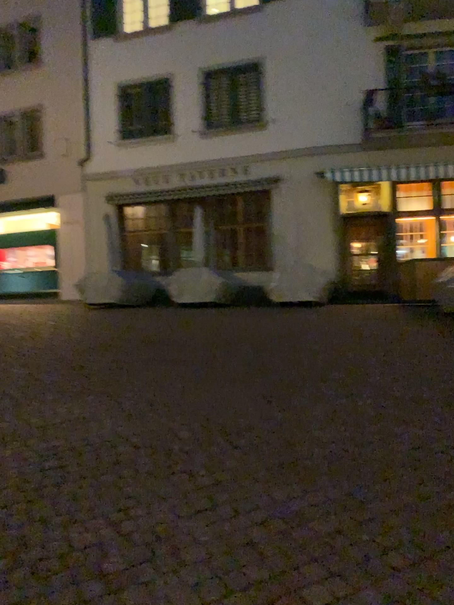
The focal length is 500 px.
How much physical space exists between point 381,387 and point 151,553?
2.79 m

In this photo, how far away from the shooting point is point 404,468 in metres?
2.75

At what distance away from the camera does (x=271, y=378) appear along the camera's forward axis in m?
4.73

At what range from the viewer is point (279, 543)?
2.10 m

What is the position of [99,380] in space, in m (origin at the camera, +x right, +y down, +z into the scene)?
(-1.22, 0.82, 4.87)

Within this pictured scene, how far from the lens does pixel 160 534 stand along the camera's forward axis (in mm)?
2199

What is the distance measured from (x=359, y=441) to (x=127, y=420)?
165cm

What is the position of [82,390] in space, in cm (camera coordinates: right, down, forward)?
(-130, 85, 457)

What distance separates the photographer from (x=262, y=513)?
235 cm

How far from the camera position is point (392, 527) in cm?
219

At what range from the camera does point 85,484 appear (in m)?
2.68

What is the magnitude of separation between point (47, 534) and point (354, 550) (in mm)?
1329

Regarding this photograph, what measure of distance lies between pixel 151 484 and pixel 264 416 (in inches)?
49.1

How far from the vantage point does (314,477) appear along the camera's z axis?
268cm

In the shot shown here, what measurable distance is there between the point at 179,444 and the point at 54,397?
5.49 ft

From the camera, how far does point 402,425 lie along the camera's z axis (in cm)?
340

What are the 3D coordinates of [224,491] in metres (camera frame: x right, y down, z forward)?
(-0.01, 1.00, 2.56)
